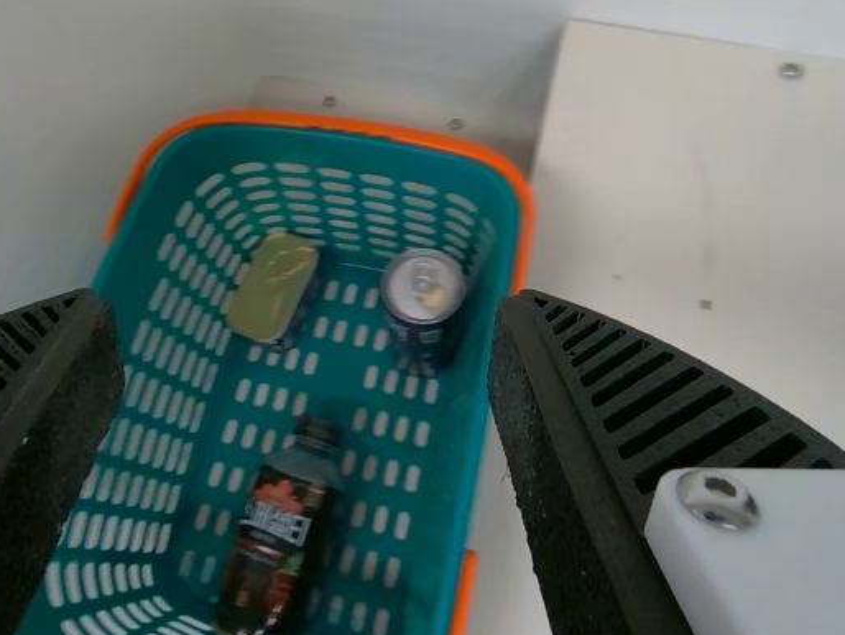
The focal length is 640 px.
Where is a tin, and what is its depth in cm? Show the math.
Position in the image: (273, 287)
Edges: (254, 339), (300, 237)
Span in pixels = √((300 − 254)² + (339 − 237)²) = 112 px
Physical span ≈ 9.9 cm
Distance = focal length × physical span ÷ span in pixels = 640 × 9.9 ÷ 112 = 56.6 cm
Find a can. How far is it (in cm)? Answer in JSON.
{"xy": [423, 296], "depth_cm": 43.0}
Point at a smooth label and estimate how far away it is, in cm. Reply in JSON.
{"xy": [278, 523], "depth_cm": 45.9}
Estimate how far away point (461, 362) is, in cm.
46.5
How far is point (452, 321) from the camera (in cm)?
43.4
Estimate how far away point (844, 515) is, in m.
0.063
